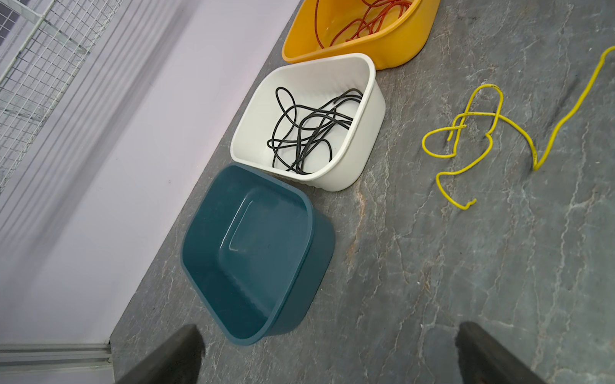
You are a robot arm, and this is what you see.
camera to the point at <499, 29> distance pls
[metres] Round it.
around 0.28 metres
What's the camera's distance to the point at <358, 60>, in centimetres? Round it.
around 31 centimetres
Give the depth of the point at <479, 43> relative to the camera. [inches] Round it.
around 11 inches
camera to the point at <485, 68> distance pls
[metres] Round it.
around 0.27 metres
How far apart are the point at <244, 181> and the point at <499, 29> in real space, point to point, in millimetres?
around 389 millimetres
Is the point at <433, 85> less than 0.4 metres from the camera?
yes
